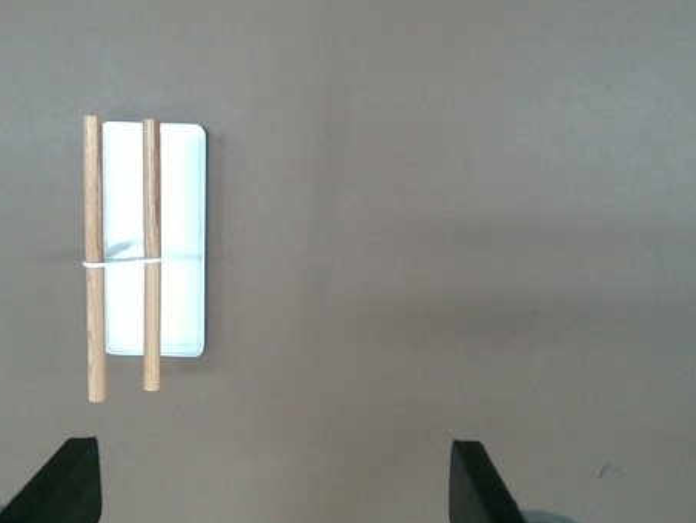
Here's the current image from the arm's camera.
<question>The point at (610,509) is how far from the camera? No need to be exact.</question>
<answer>About 27 in from the camera.</answer>
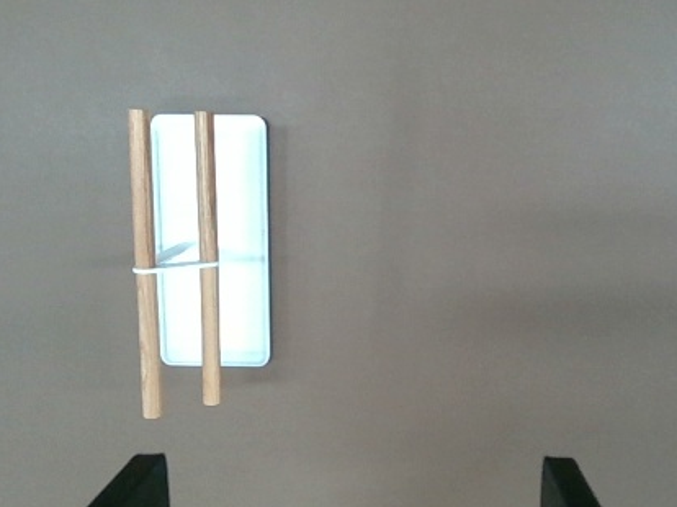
<question>The point at (555,367) is how far from the camera? No need to be exact.</question>
<answer>About 24 in from the camera.</answer>
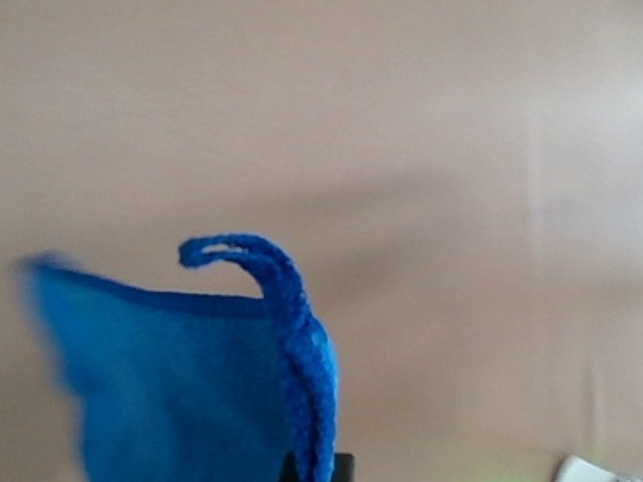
<question>The point at (240,33) is how far from the camera? No need to be exact.</question>
<answer>About 23 in from the camera.</answer>
